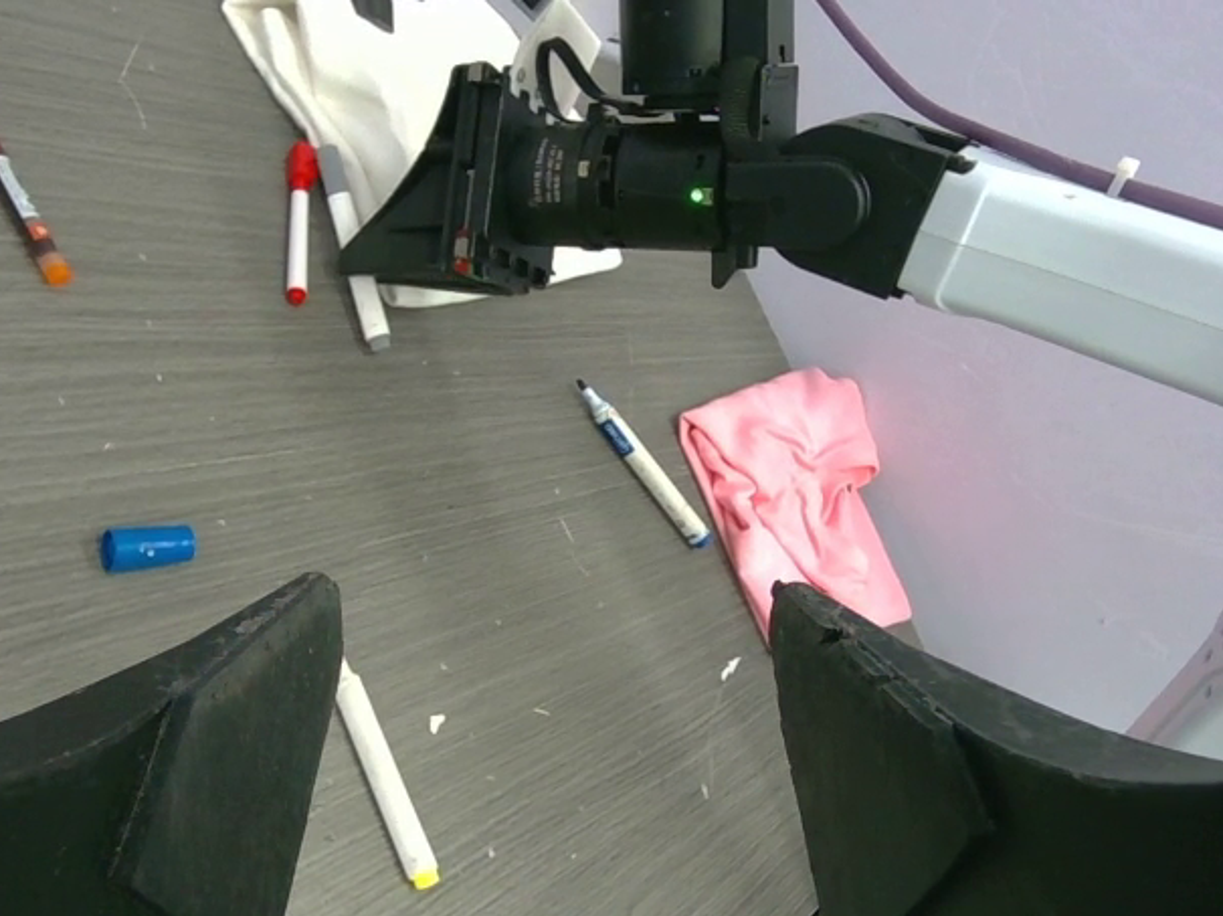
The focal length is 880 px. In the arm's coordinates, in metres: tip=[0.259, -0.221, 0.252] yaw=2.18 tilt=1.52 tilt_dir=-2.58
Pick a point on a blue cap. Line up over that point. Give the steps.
Blue cap: at (142, 546)
Going straight down, the gripper lands at: (107, 855)
Offset right in the picture: about -0.023 m (measured parallel to the ground, though from here the point appears right of the landing spot)
Offset up in the picture: about 0.105 m
Picture right, in the arm's axes = (cos(yaw), sin(yaw)) = (cos(2.18), sin(2.18)) = (-0.572, 0.820)
Picture up, in the arm's axes = (-sin(yaw), cos(yaw)) = (-0.820, -0.572)
Move = offset right * picture right + offset up * picture up = -0.023 * (-0.572, 0.820) + 0.105 * (-0.820, -0.572) = (-0.073, -0.079) m
Goal = tip + move = (0.259, -0.221) + (-0.073, -0.079) = (0.186, -0.300) m
Distance to move = sqrt((-0.073)^2 + (-0.079)^2) = 0.108 m
Lined up before the move (within 0.02 m)? 0.108 >= 0.02, so no
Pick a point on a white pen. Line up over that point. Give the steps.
White pen: at (607, 415)
Going straight down, the gripper lands at: (107, 855)
Offset right in the picture: about 0.219 m
Offset up in the picture: about 0.303 m
Picture right, in the arm's axes = (cos(yaw), sin(yaw)) = (cos(2.18), sin(2.18)) = (-0.572, 0.820)
Picture up, in the arm's axes = (-sin(yaw), cos(yaw)) = (-0.820, -0.572)
Move = offset right * picture right + offset up * picture up = 0.219 * (-0.572, 0.820) + 0.303 * (-0.820, -0.572) = (-0.374, 0.006) m
Goal = tip + move = (0.259, -0.221) + (-0.374, 0.006) = (-0.115, -0.215) m
Distance to move = sqrt((-0.374)^2 + 0.006^2) = 0.374 m
Lined up before the move (within 0.02 m)? 0.374 >= 0.02, so no
